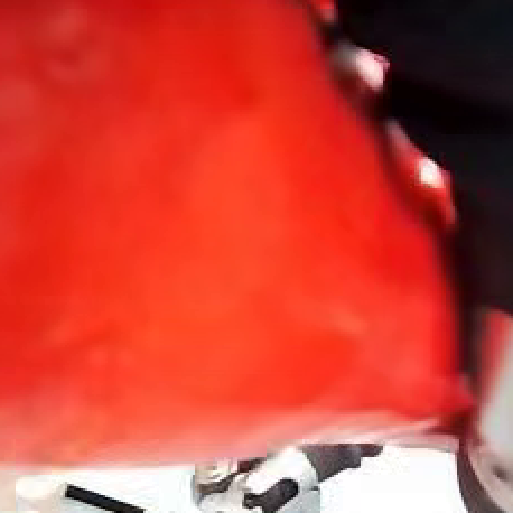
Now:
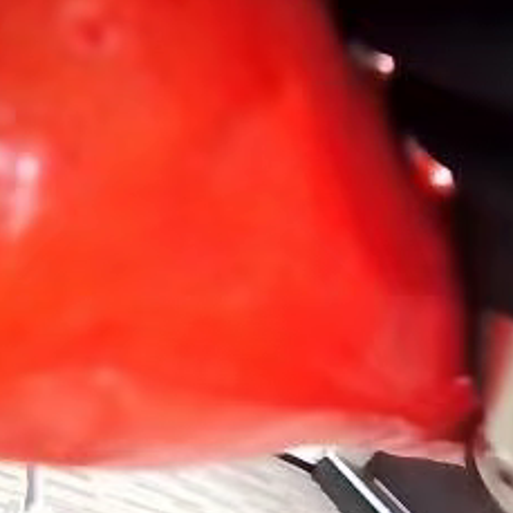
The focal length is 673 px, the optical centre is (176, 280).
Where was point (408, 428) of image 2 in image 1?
on the gripper
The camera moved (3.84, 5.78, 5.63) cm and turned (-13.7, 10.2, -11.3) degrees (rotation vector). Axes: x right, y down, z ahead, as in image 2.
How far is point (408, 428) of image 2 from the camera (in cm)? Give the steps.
Same point in image 1: it moves with the camera, so can't triangulate
Depth ≈ 8.4 cm
